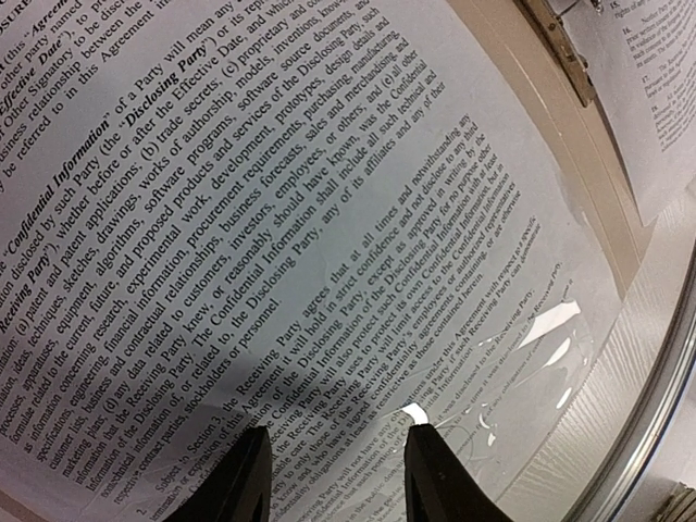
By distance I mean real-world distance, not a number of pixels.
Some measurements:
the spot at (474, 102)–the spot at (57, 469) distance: 0.17 metres.
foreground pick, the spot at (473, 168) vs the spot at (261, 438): The spot at (261, 438).
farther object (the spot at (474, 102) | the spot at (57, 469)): The spot at (474, 102).
